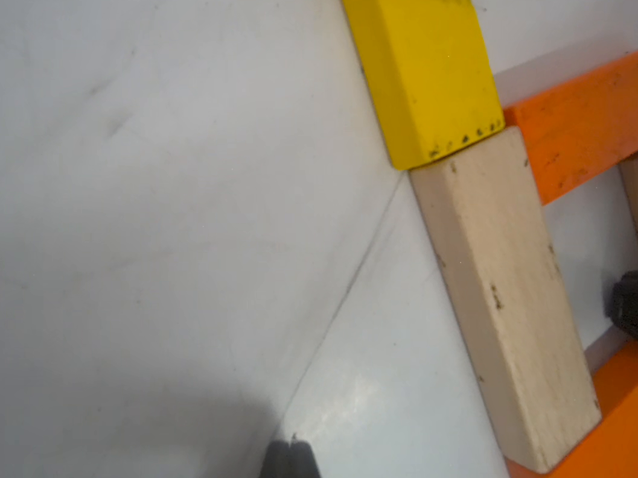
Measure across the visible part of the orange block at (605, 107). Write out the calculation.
True size ≈ 2.9 cm
Edges: (590, 72), (628, 156)
Size in pixels = √((628 − 590)² + (156 − 72)²) = 92 px
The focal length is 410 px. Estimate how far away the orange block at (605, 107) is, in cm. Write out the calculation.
Depth = focal length × true size ÷ size in pixels = 410 × 2.9 ÷ 92 = 12.9 cm
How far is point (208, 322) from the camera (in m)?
0.092
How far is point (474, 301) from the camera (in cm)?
11.0
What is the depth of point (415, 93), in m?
0.097
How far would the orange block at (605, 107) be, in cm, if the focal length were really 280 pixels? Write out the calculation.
Depth = focal length × true size ÷ size in pixels = 280 × 2.9 ÷ 92 = 8.8 cm
